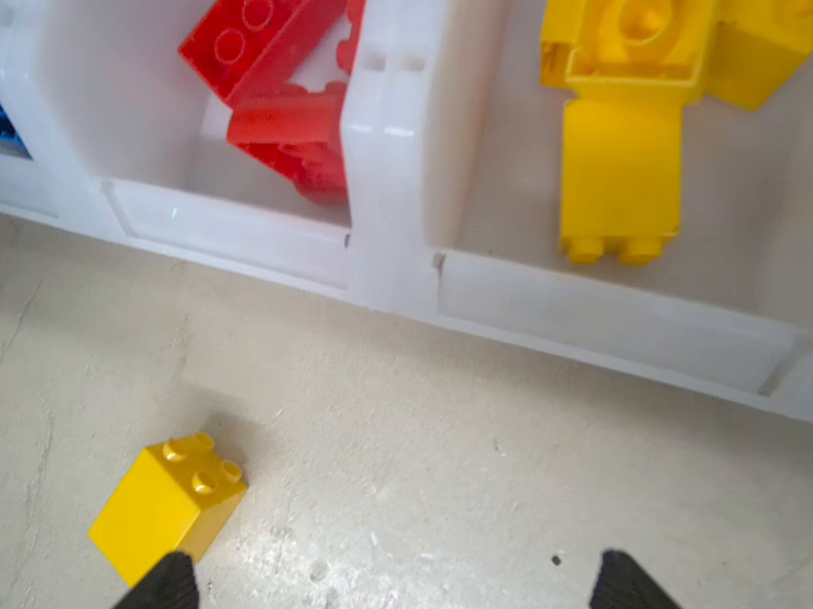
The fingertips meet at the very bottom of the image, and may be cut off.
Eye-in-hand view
my fingertips and the red lego seen at (280,4): how far apart? Reply in plain English. Distance from the fingertips to the red lego seen at (280,4): 195 millimetres.
What distance along the pointing axis separates the jaws from the small yellow lego seen at (176,499)? Use a full sentence. The along-axis distance from the fingertips to the small yellow lego seen at (176,499) works out to 75 millimetres.
The gripper needs to line up with the small yellow lego seen at (176,499); what side-to-side move does that take? Use a full sentence. The sideways correction needed to align the end effector with the small yellow lego seen at (176,499) is 76 millimetres left.
